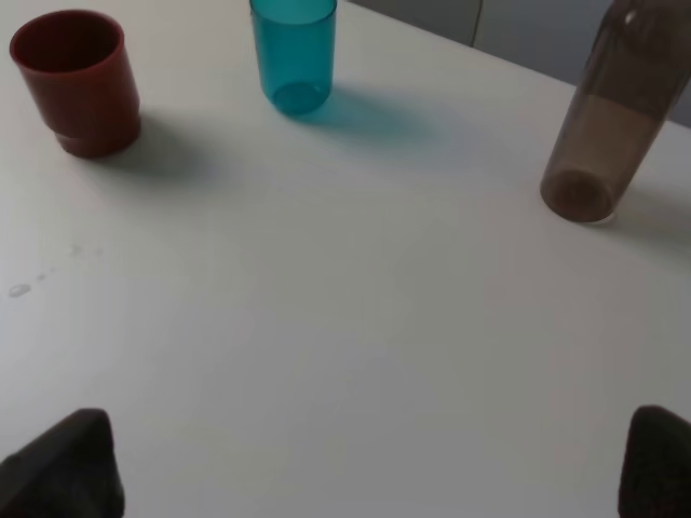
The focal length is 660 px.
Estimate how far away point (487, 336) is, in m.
0.459
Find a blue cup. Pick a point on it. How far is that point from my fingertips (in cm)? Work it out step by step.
Where the fingertips would meet: at (361, 424), depth ≈ 12.0 cm
Blue cup: at (293, 52), depth ≈ 52.1 cm
Ahead = object depth − fingertip depth = 52.1 − 12.0 = 40.1 cm
Right of the fingertips ≈ -4.6 cm
Down from the fingertips ≈ -19.4 cm
Distance = √(ahead² + right² + down²) = √(40.1² + (-4.6)² + (-19.4)²) = 44.8 cm
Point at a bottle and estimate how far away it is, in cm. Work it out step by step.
Location: (605, 120)
Edges: (577, 90), (663, 123)
Apparent size = √((663 − 577)² + (123 − 90)²) = 92 px
Actual size ≈ 5.8 cm
Distance = focal length × actual size ÷ apparent size = 660 × 5.8 ÷ 92 = 41.6 cm
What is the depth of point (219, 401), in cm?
42.1
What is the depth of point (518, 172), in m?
0.551
